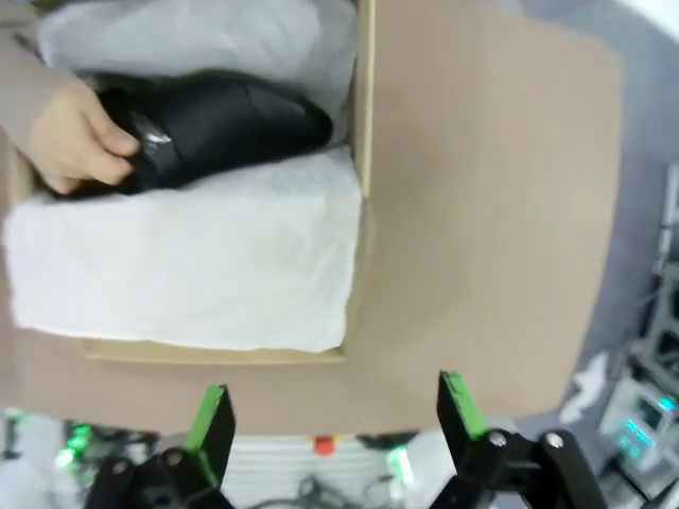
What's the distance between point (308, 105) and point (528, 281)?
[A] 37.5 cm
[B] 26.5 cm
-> A
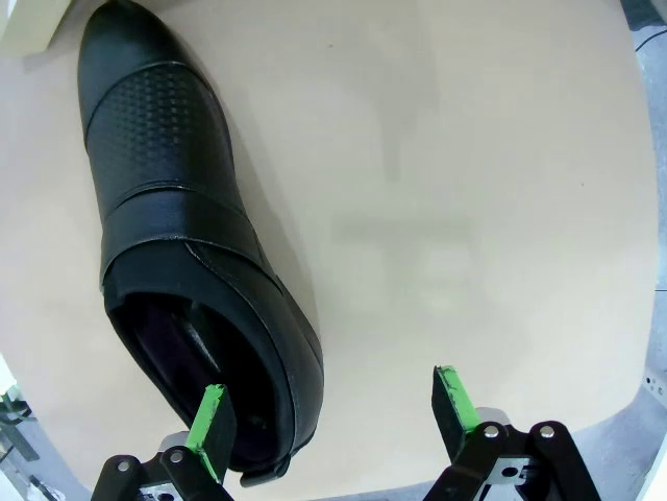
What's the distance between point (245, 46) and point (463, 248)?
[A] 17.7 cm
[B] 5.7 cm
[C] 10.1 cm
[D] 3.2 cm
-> A
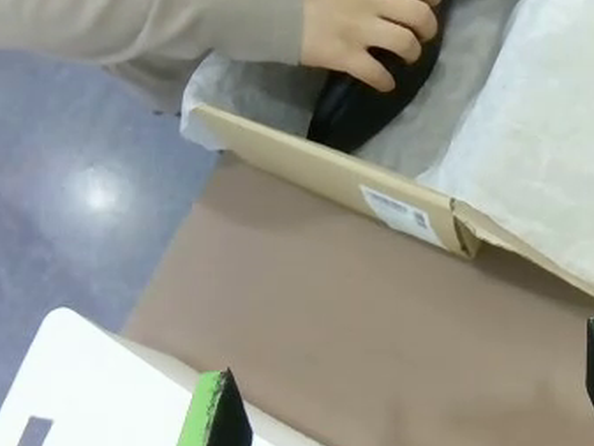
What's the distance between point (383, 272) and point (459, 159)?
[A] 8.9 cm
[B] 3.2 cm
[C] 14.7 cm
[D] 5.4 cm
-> C
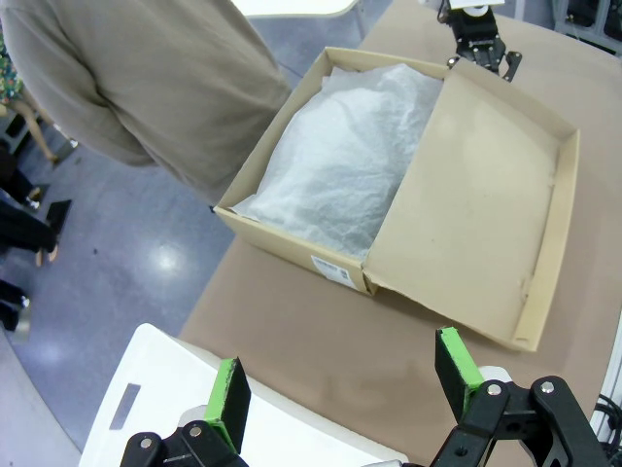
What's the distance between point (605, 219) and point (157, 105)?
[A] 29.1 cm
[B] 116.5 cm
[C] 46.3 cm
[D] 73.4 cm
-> D
